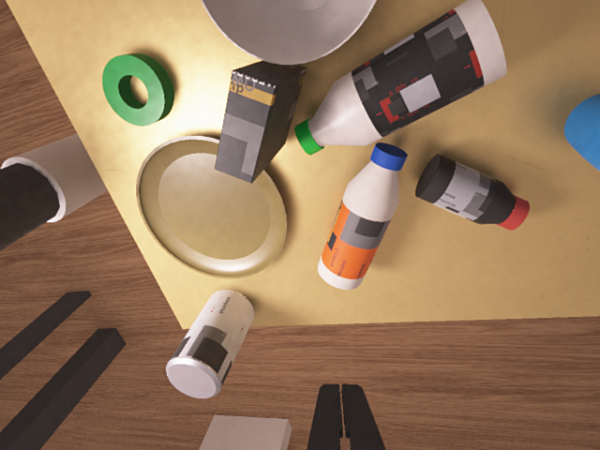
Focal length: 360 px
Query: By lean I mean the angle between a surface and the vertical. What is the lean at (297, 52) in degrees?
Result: 20 degrees
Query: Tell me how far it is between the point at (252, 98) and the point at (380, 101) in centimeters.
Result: 9.6 cm
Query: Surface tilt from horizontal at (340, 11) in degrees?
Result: 45 degrees
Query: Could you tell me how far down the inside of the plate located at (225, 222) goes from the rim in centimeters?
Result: 1.0 cm
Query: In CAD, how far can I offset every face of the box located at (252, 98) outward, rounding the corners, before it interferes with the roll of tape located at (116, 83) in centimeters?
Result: 9.2 cm
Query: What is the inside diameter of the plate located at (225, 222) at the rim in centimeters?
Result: 17.7 cm
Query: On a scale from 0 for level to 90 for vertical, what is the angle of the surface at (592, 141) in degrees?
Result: 89 degrees
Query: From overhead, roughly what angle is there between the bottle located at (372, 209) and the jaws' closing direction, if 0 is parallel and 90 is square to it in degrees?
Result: 74 degrees
